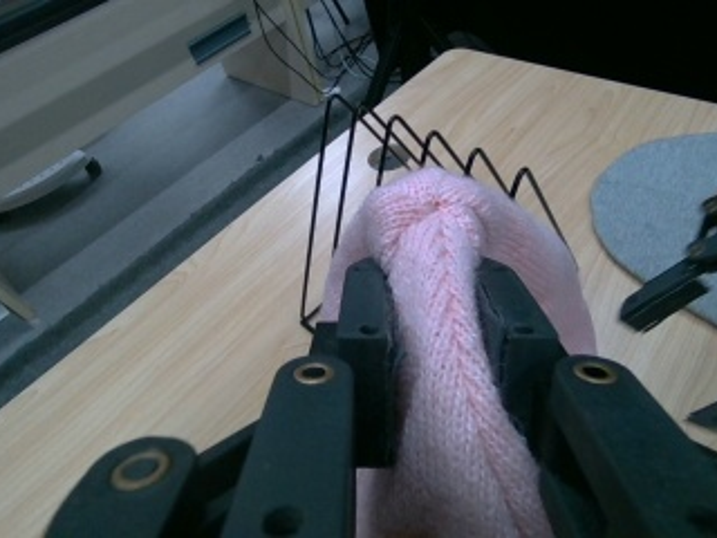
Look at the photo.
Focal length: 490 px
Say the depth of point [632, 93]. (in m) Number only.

0.56

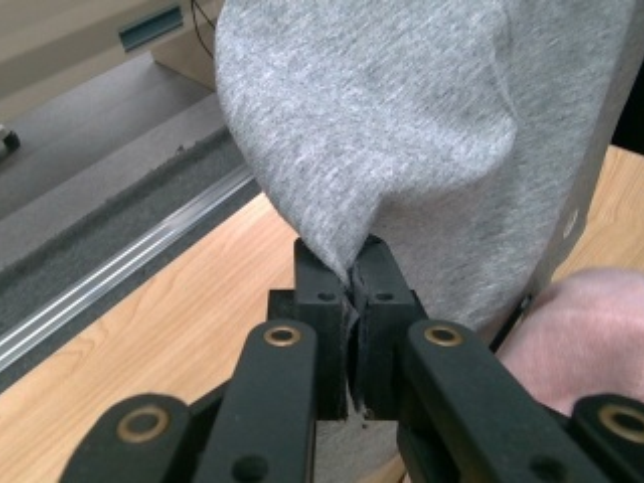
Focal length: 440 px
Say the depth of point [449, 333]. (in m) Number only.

0.07

